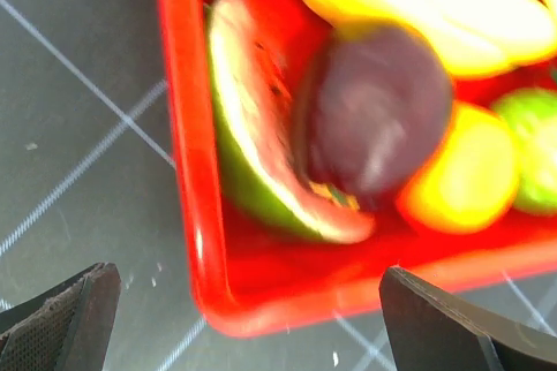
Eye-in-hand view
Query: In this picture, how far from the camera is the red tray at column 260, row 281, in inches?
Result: 8.2 in
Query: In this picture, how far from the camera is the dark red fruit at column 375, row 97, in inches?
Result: 7.3 in
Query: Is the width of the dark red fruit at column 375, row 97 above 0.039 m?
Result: Yes
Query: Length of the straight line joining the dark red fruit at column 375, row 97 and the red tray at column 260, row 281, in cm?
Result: 9.4 cm
